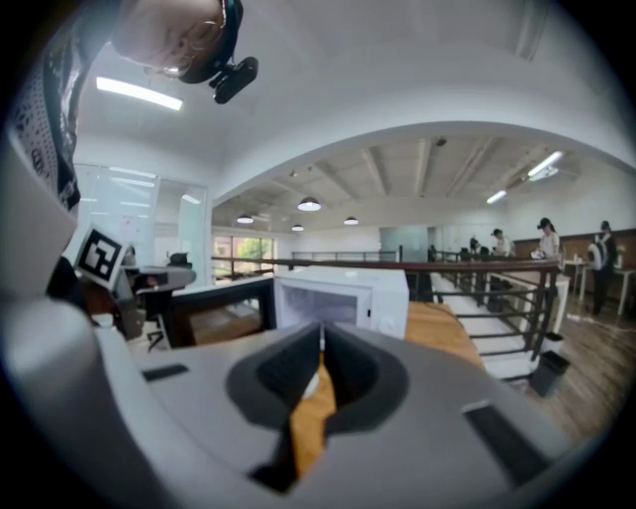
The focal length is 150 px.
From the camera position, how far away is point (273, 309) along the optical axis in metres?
0.494

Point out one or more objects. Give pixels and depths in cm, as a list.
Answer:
- microwave (343,299): 67.8 cm

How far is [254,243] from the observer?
515.2 cm

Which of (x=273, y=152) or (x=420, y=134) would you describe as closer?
(x=420, y=134)

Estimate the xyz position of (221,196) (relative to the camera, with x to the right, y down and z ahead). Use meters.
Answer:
(-1.874, -1.021, 2.402)

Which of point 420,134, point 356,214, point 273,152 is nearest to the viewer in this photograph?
point 420,134

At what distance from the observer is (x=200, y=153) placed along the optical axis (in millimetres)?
2107

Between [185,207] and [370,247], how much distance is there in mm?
5291

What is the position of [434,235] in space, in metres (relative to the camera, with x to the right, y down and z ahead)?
(3.704, -0.517, 4.203)

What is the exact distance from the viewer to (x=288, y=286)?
566 mm

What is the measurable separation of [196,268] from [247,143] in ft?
8.234

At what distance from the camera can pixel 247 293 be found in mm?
400

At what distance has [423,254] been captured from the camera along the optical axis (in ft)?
14.535

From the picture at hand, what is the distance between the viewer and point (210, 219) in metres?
2.508

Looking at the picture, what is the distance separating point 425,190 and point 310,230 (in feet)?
14.199

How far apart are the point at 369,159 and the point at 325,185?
5.543 feet

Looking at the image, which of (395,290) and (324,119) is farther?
(324,119)

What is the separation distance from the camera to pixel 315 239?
5.728 m
